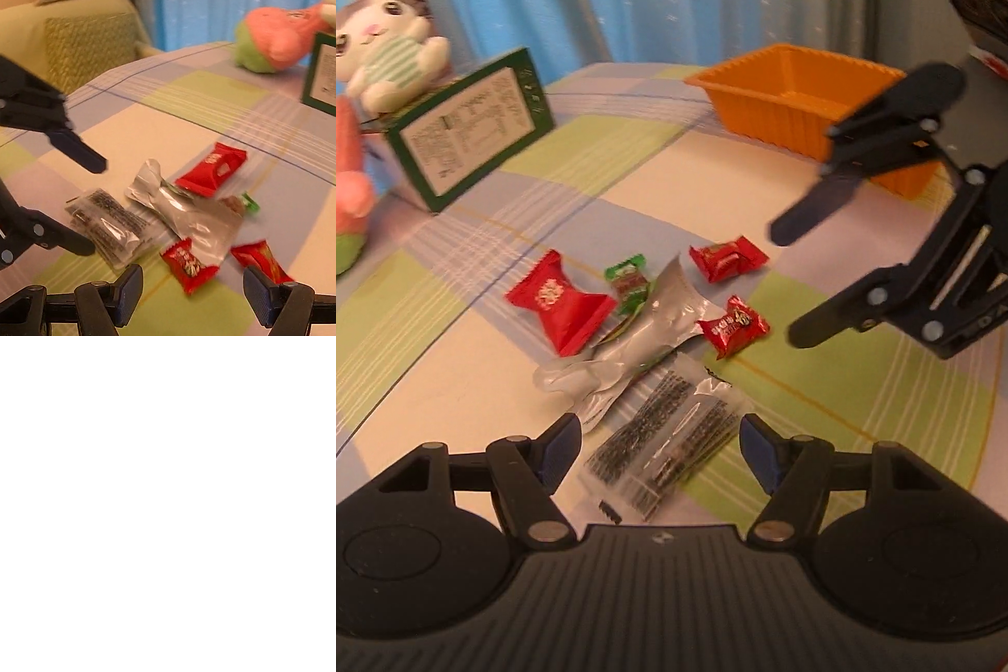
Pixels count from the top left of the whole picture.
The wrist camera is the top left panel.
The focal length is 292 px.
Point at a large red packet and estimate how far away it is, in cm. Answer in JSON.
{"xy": [213, 170], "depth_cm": 26.7}
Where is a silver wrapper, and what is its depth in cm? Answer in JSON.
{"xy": [190, 212], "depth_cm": 23.3}
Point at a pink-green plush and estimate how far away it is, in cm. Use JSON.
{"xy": [271, 42], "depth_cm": 45.3}
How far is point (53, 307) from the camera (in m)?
0.083
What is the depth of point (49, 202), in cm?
26.3
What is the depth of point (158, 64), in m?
0.533
